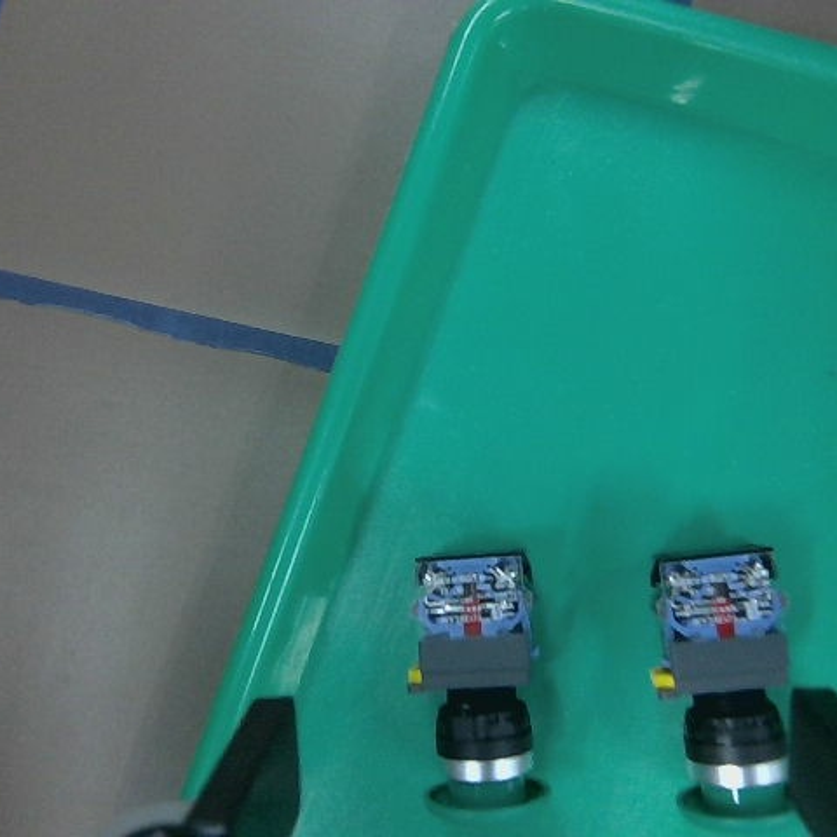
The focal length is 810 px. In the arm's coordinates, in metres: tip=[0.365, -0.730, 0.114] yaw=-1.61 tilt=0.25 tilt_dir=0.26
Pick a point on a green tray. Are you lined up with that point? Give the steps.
Green tray: at (696, 297)
Where the gripper would land: (540, 644)
Error right in the picture ≈ 0.054 m
Error up in the picture ≈ 0.108 m
Picture right, in the arm's axes = (cos(yaw), sin(yaw)) = (cos(-1.61), sin(-1.61)) = (-0.039, -0.999)
Picture up, in the arm's axes = (-sin(yaw), cos(yaw)) = (0.999, -0.039)
Move = error right × picture right + error up × picture up = 0.054 × (-0.039, -0.999) + 0.108 × (0.999, -0.039) = (0.106, -0.058) m
Target = tip + move = (0.365, -0.730) + (0.106, -0.058) = (0.471, -0.788) m
Distance to move = √(0.106² + (-0.058)²) = 0.121 m
Lined up (within 0.02 m)? 0.121 ≥ 0.02, so no
